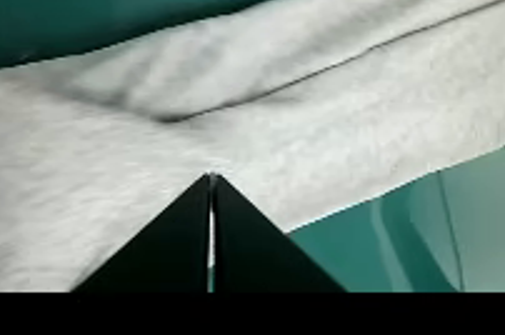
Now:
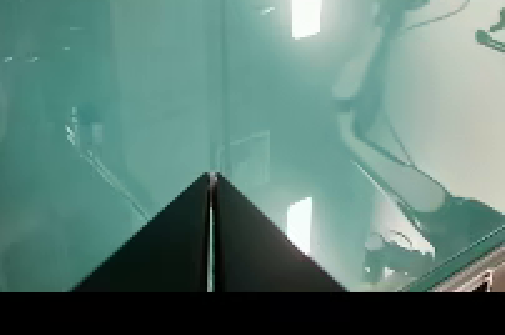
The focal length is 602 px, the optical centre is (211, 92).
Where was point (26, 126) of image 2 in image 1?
out of view
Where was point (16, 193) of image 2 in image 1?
out of view
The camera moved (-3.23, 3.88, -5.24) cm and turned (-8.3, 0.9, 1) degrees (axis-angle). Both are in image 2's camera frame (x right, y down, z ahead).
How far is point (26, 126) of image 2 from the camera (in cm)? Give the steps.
Match in image 1: out of view, so can't triangulate
Estimated depth ≈ 34.3 cm
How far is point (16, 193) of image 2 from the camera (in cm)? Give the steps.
Match in image 1: out of view, so can't triangulate
Estimated depth ≈ 35.4 cm
